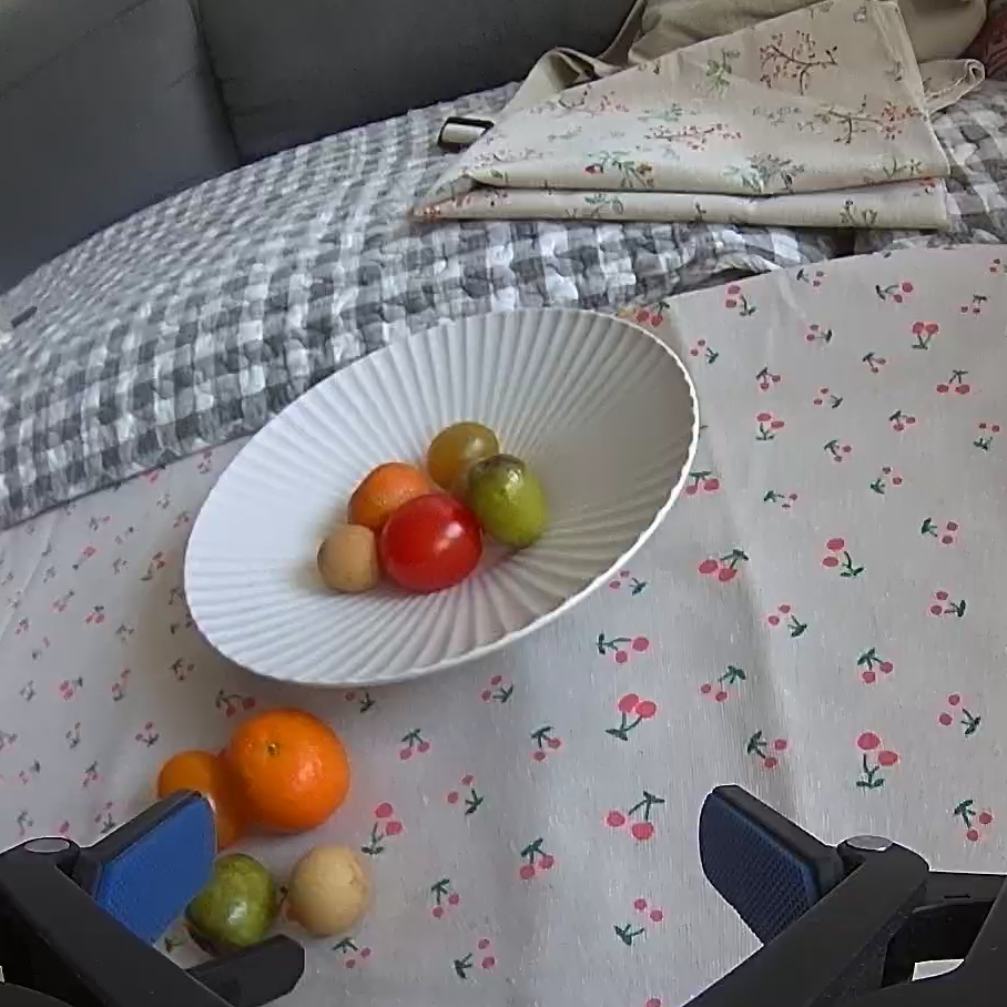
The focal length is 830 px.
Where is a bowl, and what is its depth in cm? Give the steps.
Location: (583, 395)
Edge pixels: (199, 627), (685, 369)
Size in the image = √((685 - 199)² + (627 - 369)²) = 550 px
Physical size ≈ 21.0 cm
Depth = focal length · physical size / size in the image = 830 · 21.0 / 550 = 31.7 cm
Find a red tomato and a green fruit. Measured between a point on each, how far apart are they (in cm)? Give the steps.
Red tomato: at (430, 540), depth ≈ 30.4 cm
Green fruit: at (504, 496), depth ≈ 29.6 cm
Gap across the image ≈ 3.1 cm
Depth gap = 30.4 - 29.6 = 0.8 cm
Total distance = √(gap across the image² + depth gap²) = √(3.1² + 0.8²) = 3.2 cm
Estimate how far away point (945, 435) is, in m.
0.276
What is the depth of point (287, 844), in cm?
26.9
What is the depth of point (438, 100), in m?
0.756
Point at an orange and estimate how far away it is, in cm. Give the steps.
Location: (288, 761)
Edge pixels: (269, 710), (311, 827)
Size in the image = √((311 - 269)² + (827 - 710)²) = 124 px
Physical size ≈ 4.1 cm
Depth = focal length · physical size / size in the image = 830 · 4.1 / 124 = 27.4 cm
